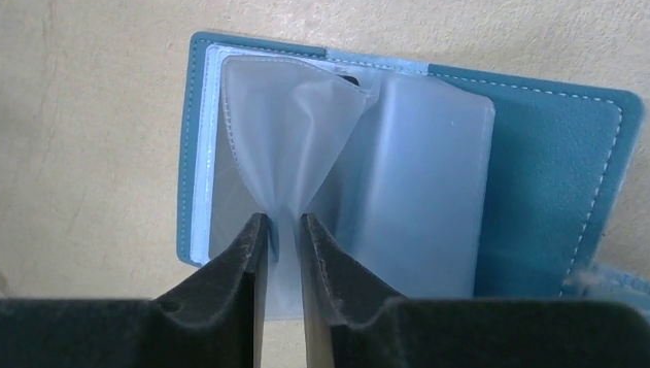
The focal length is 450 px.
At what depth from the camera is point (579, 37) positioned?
138mm

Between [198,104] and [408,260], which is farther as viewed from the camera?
[198,104]

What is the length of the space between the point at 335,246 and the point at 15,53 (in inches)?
8.33

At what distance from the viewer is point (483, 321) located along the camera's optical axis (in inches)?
1.34

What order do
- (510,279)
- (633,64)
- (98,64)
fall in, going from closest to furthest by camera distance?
1. (633,64)
2. (510,279)
3. (98,64)

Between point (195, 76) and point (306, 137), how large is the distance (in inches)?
2.53

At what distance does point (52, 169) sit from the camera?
22.7cm

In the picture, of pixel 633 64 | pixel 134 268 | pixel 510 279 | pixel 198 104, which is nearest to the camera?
pixel 633 64

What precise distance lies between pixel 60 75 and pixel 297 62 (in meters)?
0.139

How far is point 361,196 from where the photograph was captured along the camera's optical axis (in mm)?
149

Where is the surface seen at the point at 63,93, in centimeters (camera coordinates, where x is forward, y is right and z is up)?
(21.2, -13.1, 4.5)

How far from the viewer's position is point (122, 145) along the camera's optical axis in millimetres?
206

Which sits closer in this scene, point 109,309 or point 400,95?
point 109,309

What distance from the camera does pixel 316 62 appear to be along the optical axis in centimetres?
16.0

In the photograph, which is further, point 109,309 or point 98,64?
point 98,64

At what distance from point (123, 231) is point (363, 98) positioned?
14.6 cm

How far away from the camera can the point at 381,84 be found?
144mm

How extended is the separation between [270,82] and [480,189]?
0.075m

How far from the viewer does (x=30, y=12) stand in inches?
8.20

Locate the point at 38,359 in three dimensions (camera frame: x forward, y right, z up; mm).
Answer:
(30, -20, -12)

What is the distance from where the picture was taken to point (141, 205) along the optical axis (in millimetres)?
211

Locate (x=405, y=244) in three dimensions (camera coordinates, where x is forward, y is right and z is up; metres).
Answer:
(0.147, 0.025, -0.020)

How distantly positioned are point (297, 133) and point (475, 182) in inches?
2.28
